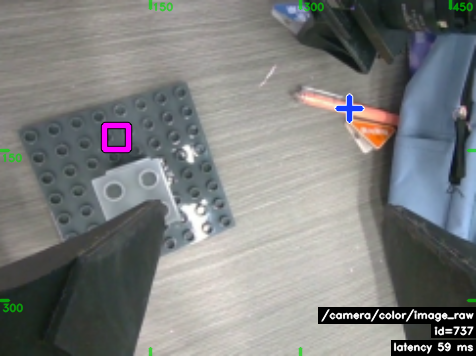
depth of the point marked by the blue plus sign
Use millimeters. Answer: The point marked by the blue plus sign sits about 369 mm away.
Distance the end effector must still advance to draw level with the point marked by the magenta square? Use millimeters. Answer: 130 mm in the pointing direction.
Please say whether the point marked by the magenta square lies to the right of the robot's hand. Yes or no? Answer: no
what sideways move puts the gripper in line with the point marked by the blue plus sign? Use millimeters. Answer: For the point marked by the blue plus sign: 69 mm to the right.
